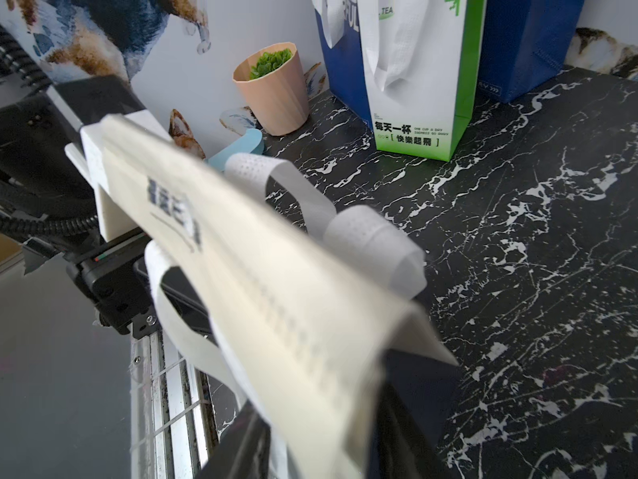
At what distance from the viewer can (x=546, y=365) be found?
0.763 feet

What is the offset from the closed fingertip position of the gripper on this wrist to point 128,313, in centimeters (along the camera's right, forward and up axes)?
(-12.3, 7.7, 0.8)

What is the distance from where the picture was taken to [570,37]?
0.388 meters

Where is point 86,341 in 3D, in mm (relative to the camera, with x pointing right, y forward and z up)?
(-365, 426, -150)

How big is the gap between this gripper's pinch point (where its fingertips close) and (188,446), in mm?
290

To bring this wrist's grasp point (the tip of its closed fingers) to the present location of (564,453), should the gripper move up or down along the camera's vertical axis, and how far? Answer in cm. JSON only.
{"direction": "down", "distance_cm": 10.2}

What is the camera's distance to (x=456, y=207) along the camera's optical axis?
350mm

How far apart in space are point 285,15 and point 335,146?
30.8 cm

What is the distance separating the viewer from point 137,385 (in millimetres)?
353

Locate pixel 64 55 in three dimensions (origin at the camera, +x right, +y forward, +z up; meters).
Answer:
(-0.445, 0.481, 0.300)

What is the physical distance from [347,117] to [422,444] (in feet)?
1.826

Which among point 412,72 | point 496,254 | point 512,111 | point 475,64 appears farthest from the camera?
point 512,111

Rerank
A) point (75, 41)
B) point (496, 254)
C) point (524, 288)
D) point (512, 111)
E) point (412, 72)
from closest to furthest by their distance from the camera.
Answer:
point (524, 288), point (496, 254), point (412, 72), point (512, 111), point (75, 41)

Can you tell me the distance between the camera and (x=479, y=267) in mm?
299

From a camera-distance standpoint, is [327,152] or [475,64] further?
[327,152]

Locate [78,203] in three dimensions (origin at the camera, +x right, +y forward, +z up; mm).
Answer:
(-165, 187, 23)

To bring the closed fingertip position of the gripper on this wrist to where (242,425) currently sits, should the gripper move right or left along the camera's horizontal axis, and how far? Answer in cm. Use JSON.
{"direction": "left", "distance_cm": 2.1}

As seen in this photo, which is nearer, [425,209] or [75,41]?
[425,209]

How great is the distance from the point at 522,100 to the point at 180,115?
0.664 metres

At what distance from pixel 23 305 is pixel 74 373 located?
0.265 meters

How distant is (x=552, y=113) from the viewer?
388 mm

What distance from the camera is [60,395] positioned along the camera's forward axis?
15.14 inches

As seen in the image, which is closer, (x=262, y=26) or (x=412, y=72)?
(x=412, y=72)

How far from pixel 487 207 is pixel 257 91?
0.425 m

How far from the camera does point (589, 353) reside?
0.228 meters

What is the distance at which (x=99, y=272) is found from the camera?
0.153 m

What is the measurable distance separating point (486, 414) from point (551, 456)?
0.046 metres
